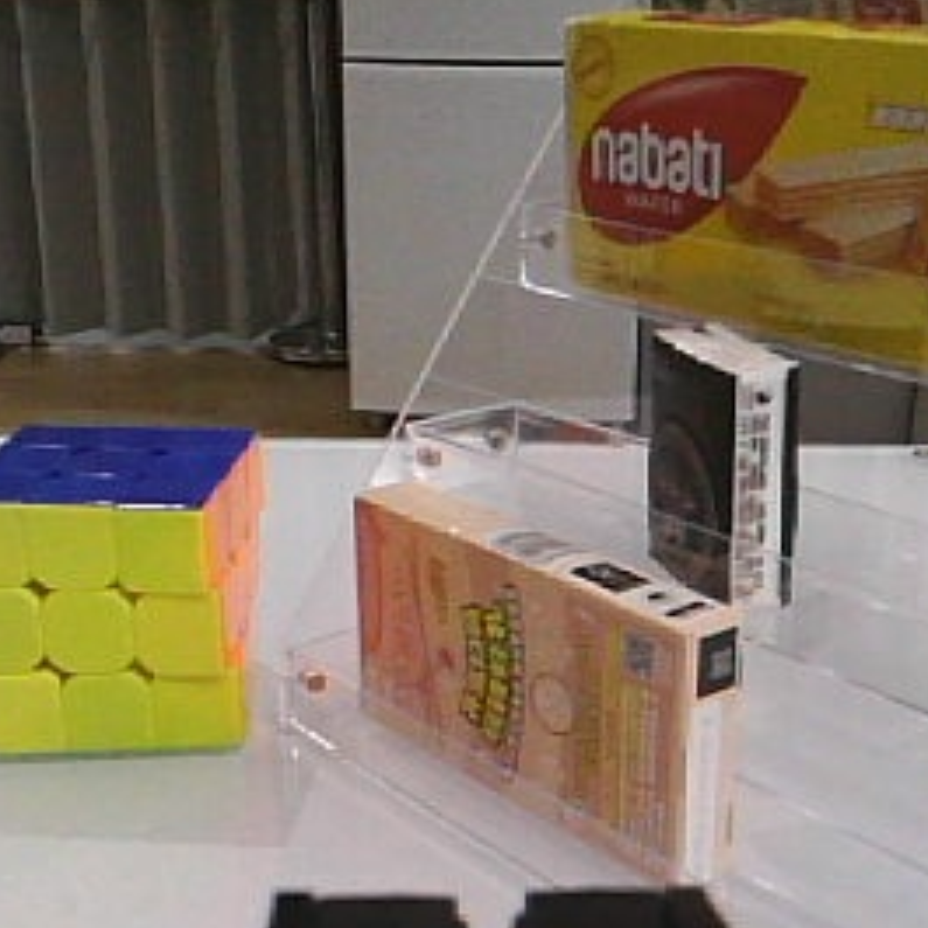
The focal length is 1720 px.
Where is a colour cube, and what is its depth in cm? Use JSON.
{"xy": [99, 544], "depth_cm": 55.6}
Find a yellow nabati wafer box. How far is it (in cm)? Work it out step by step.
Position in the image: (915, 201)
Endpoints: (853, 350), (870, 31)
Apparent size = sqrt((870 - 853)^2 + (350 - 31)^2) = 319 px
Real size ≈ 9.0 cm
Depth = focal length * real size / apparent size = 1720 * 9.0 / 319 = 48.5 cm
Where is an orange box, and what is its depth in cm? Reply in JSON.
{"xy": [565, 674], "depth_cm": 50.9}
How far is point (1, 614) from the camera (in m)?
0.567
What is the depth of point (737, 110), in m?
0.523
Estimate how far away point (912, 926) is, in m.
0.489
